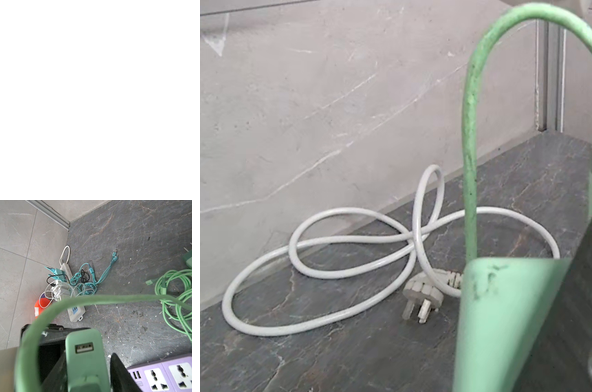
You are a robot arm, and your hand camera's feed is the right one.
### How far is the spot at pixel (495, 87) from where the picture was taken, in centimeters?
The distance from the camera to the spot at pixel (495, 87) is 67.6 centimeters.

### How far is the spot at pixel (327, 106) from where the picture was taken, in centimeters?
The distance from the camera to the spot at pixel (327, 106) is 54.2 centimeters.

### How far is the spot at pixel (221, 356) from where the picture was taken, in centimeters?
The distance from the camera to the spot at pixel (221, 356) is 44.9 centimeters.

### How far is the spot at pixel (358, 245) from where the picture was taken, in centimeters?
The distance from the camera to the spot at pixel (358, 245) is 54.0 centimeters.

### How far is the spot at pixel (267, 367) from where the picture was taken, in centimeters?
The distance from the camera to the spot at pixel (267, 367) is 42.9 centimeters.

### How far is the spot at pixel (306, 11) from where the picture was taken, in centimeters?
The distance from the camera to the spot at pixel (306, 11) is 49.8 centimeters.

